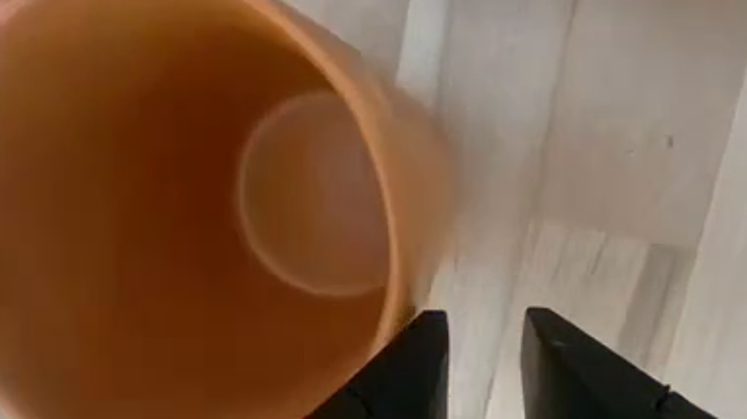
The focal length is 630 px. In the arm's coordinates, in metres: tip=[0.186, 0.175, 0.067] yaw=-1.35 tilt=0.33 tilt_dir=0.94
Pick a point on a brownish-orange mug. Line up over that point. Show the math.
Brownish-orange mug: pixel (186, 190)
Spot straight below the gripper: (523, 263)
Error right in the image ~ -0.085 m
Error up in the image ~ 0.023 m
Image right, in the arm's axes = (cos(yaw), sin(yaw)) = (cos(-1.35), sin(-1.35)) = (0.219, -0.976)
Image up, in the arm's axes = (-sin(yaw), cos(yaw)) = (0.976, 0.219)
Move = error right * image right + error up * image up = -0.085 * (0.219, -0.976) + 0.023 * (0.976, 0.219) = (0.004, 0.088) m
Target = tip + move = (0.186, 0.175) + (0.004, 0.088) = (0.190, 0.263) m
Distance to move = sqrt(0.004**2 + 0.088**2) = 0.088 m
Lined up before moving (within 0.02 m)? 0.088 >= 0.02, so no
